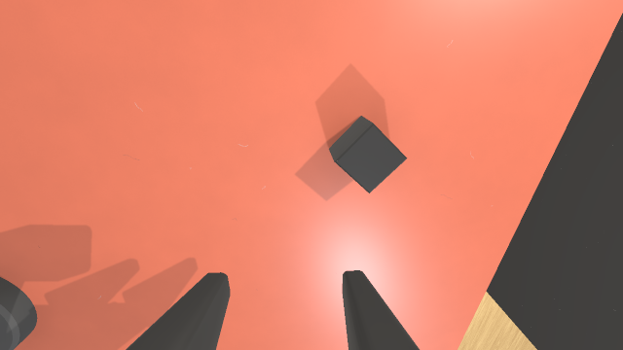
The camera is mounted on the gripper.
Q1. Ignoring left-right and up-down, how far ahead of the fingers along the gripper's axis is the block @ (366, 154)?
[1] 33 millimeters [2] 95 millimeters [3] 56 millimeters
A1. 2

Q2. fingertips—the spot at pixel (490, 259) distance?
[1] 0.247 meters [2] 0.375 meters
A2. 1

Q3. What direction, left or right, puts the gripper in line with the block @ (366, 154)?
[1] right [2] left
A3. 1

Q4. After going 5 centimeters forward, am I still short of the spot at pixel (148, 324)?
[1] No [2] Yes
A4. 2

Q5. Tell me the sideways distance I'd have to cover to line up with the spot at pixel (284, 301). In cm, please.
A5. left: 1.7 centimeters

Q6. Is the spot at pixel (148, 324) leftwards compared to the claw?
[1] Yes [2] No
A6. 1

